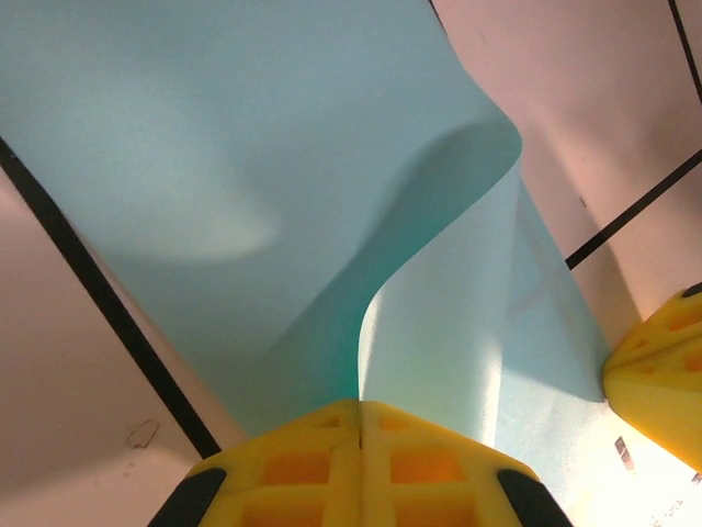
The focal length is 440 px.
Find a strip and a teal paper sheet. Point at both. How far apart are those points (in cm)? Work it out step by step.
Strip: pixel (33, 192), depth ≈ 7.8 cm
Teal paper sheet: pixel (255, 158), depth ≈ 9.4 cm
Difference in the image plane ≈ 3.8 cm
Depth difference = 9.4 - 7.8 = 1.6 cm
Total distance = √(difference in the image plane² + depth difference²) = √(3.8² + 1.6²) = 4.1 cm
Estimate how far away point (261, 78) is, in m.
0.10
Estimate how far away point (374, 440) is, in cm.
7.3
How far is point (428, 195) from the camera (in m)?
0.11
